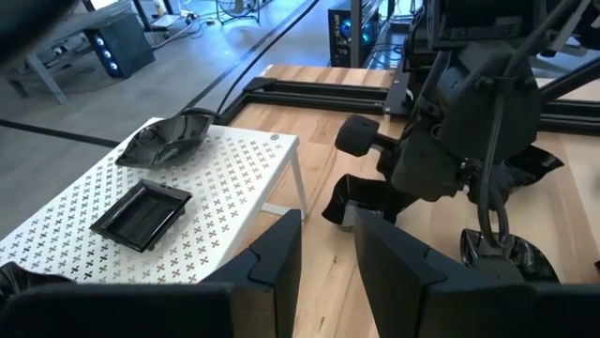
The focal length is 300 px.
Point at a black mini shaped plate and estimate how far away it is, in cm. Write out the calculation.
Position in the image: (141, 217)
Edges: (118, 242), (167, 186)
Span in the image = √((167 - 118)² + (242 - 186)²) = 74 px
Real span ≈ 6.1 cm
Depth = focal length × real span / span in the image = 300 × 6.1 / 74 = 24.7 cm
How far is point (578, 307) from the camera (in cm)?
3.5
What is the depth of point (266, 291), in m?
0.05
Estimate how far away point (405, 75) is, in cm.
63.7
